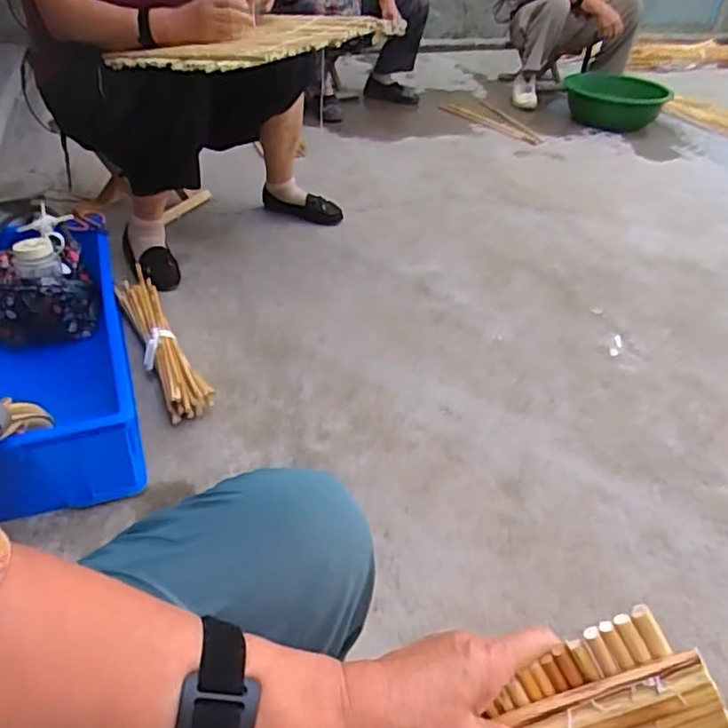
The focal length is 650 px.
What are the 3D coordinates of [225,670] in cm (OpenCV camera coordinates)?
(-6.7, 14.7, 31.0)

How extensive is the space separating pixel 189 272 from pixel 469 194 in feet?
3.325

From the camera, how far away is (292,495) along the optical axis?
405 millimetres

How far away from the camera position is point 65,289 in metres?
1.238

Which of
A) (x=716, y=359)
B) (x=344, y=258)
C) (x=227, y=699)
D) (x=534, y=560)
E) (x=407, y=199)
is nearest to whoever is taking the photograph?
(x=227, y=699)

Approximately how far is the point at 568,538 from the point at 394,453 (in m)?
0.311

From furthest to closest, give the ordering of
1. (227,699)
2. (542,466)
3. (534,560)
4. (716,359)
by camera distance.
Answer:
(716,359), (542,466), (534,560), (227,699)

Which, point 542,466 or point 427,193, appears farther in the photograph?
point 427,193

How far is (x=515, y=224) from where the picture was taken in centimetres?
194.5

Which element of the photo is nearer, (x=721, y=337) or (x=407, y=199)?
(x=721, y=337)

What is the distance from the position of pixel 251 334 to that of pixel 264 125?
624 millimetres

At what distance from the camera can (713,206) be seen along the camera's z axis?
2.212m

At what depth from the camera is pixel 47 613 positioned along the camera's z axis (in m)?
0.294

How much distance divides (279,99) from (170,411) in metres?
0.872

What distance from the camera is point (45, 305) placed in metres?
1.212

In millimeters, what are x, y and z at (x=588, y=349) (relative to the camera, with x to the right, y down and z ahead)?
(490, -32, 1414)

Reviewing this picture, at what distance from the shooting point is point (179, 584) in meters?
0.373

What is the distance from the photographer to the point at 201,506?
1.322ft

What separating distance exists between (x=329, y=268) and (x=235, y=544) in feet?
4.177

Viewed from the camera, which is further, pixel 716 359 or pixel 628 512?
pixel 716 359

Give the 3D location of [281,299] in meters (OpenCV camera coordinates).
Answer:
(-0.189, -0.148, 1.486)

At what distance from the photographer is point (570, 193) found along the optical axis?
2205mm

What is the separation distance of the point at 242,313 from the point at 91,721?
1169 millimetres
